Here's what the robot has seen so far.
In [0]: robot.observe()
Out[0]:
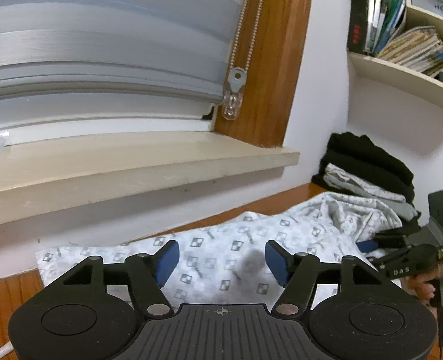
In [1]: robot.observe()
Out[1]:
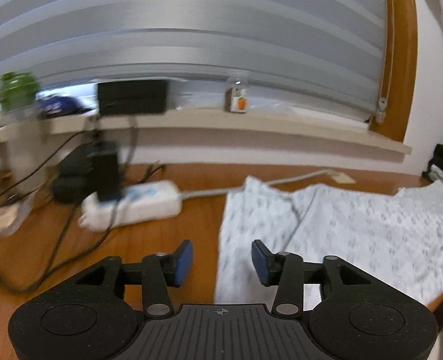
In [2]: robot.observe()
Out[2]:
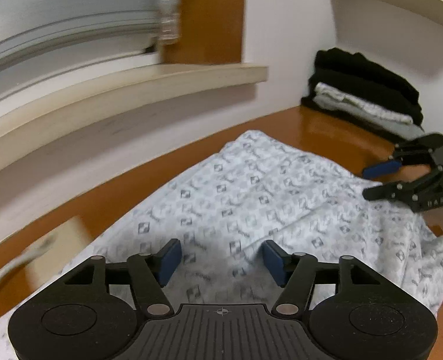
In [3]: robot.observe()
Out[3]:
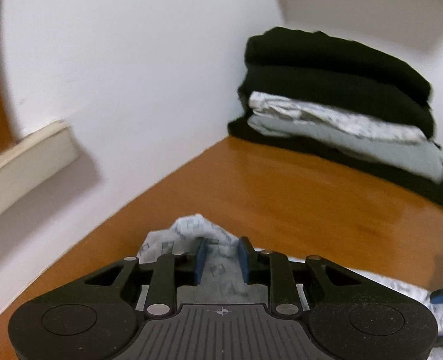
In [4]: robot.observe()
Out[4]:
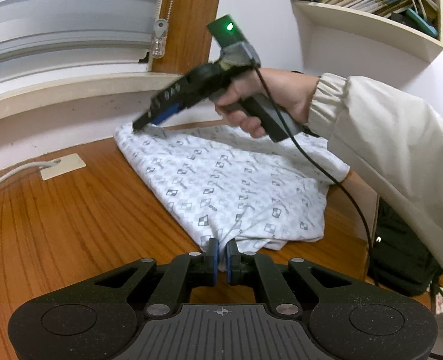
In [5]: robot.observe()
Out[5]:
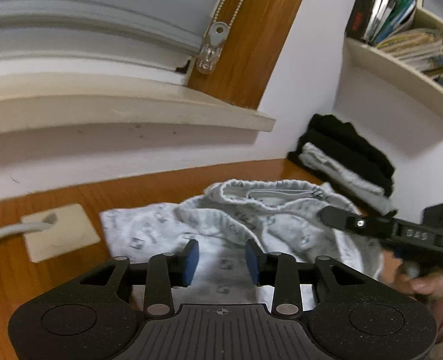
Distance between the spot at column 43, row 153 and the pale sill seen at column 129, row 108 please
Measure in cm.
10.0 cm
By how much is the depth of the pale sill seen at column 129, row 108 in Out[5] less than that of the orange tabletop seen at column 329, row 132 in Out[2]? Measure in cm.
23.0 cm
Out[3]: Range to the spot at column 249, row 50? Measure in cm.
31.9 cm
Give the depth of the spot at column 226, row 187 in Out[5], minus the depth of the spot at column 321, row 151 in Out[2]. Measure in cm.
-13.8 cm
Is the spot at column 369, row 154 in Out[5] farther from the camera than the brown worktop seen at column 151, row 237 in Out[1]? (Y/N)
Y
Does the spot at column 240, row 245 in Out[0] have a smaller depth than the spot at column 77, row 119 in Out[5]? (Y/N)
N
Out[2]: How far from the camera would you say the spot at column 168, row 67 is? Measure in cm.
28.5 cm
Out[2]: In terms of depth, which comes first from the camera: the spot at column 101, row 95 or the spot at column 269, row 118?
the spot at column 101, row 95
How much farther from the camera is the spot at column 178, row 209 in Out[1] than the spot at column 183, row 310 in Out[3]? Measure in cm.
22.5 cm
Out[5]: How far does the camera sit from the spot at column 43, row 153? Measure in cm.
16.1 cm
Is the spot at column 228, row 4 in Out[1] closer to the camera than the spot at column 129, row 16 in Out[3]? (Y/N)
N
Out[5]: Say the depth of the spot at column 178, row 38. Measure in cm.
27.0 cm
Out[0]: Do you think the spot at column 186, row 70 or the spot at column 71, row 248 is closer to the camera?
the spot at column 71, row 248
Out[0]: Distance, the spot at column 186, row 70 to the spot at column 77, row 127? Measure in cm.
16.7 cm
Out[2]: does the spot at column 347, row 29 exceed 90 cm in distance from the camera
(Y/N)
N
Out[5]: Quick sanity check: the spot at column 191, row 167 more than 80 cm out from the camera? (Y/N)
N
